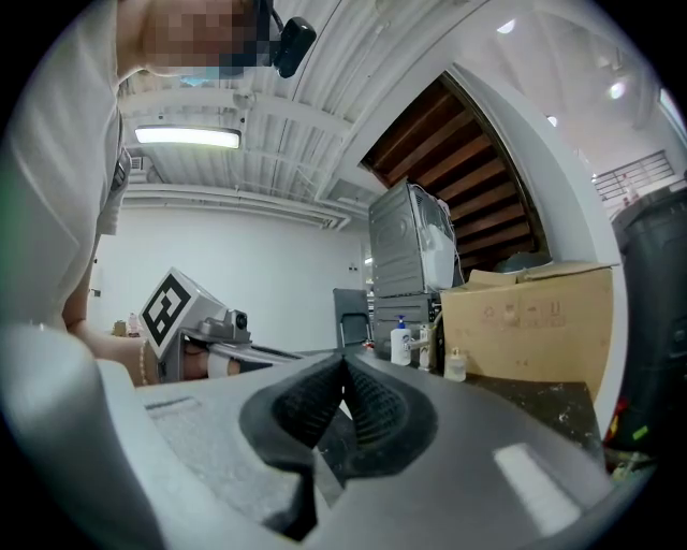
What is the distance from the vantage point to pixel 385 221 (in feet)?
4.084

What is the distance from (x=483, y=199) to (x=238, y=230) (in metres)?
3.278

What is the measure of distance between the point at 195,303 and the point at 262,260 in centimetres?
244.0

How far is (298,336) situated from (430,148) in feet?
9.416

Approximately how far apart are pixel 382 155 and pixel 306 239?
1.724 m

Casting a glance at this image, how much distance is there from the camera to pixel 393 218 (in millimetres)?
1173

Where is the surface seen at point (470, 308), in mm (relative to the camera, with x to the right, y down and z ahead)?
(392, 109, 427)

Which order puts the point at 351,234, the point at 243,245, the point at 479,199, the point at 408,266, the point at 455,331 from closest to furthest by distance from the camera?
the point at 455,331 → the point at 408,266 → the point at 479,199 → the point at 243,245 → the point at 351,234

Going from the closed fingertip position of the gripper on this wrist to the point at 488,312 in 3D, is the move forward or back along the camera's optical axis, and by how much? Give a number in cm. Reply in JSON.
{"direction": "forward", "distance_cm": 26.7}

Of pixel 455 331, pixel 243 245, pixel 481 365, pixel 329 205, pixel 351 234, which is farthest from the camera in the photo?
pixel 351 234

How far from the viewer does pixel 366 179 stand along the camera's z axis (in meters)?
1.931

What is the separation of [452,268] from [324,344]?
2115 millimetres

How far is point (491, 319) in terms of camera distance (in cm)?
36.6

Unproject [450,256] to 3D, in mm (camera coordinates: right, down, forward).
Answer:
(743, -125, 1028)

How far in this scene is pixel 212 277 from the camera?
1885mm

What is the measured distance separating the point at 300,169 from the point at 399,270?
1941 millimetres

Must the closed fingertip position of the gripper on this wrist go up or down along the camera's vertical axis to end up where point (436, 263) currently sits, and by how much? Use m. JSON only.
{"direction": "up", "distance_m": 0.116}

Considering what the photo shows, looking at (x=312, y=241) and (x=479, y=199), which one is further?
(x=312, y=241)

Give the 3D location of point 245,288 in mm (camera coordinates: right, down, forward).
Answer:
(-1415, 206, 2075)

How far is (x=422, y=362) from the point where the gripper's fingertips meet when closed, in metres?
0.578

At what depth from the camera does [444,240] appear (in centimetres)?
103.6

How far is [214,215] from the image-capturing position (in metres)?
2.014

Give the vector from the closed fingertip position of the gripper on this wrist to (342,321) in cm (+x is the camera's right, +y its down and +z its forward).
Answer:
(-3.0, 69.0, 234.5)

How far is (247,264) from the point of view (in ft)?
7.070

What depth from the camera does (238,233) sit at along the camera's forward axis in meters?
2.168

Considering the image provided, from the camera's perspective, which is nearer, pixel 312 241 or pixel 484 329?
pixel 484 329

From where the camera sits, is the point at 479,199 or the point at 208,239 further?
the point at 208,239
